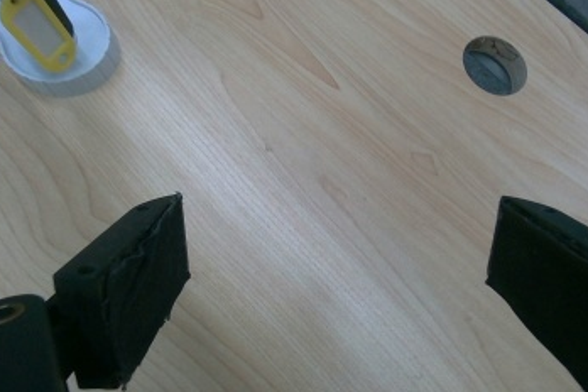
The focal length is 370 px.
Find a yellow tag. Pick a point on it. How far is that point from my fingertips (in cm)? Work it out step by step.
Where the fingertips would meet: at (334, 217), depth ≈ 11.2 cm
Yellow tag: at (27, 17), depth ≈ 17.5 cm
Forward = object depth - fingertip depth = 17.5 - 11.2 = 6.3 cm
Right of the fingertips ≈ -14.2 cm
Down from the fingertips ≈ -9.1 cm
Distance = √(forward² + right² + down²) = √(6.3² + (-14.2)² + (-9.1)²) = 18.0 cm
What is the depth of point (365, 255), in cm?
21.1
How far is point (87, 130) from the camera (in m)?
0.208
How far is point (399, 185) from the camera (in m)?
0.227
